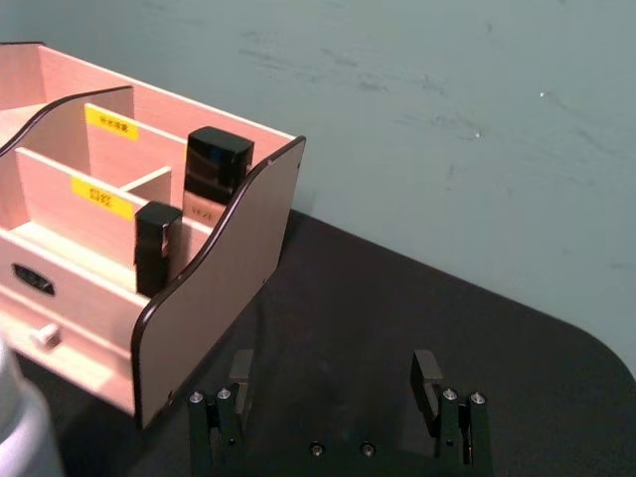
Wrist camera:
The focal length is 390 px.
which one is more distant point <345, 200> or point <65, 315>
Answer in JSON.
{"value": "point <345, 200>"}
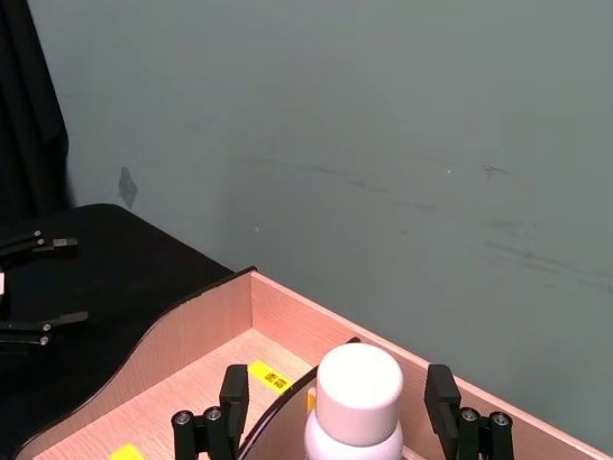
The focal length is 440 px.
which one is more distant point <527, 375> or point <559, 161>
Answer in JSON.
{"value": "point <527, 375>"}
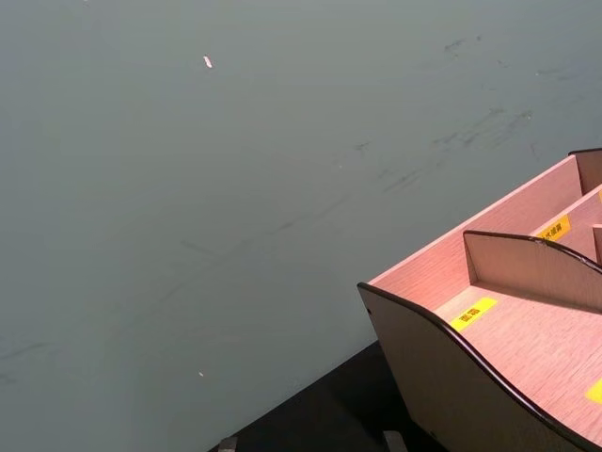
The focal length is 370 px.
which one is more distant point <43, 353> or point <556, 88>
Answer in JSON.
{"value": "point <556, 88>"}
